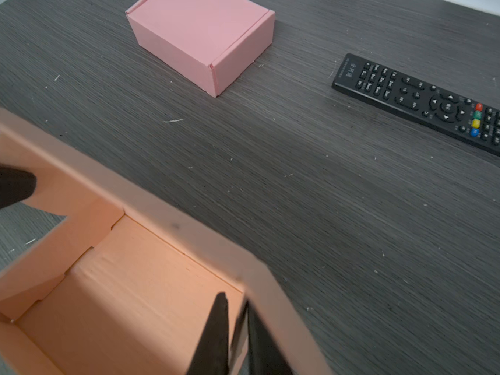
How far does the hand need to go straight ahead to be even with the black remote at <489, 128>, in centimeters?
Roughly 14.8 cm.
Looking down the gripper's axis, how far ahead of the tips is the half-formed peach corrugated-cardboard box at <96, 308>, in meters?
Still 0.068 m.
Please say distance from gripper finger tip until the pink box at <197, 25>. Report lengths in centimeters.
27.6 cm from the fingertips.
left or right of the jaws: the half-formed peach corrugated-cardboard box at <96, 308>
Left!
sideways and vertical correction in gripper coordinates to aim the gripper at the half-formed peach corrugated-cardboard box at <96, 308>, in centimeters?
Move the gripper 11.3 cm left and 10.1 cm down.
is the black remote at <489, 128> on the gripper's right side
Yes
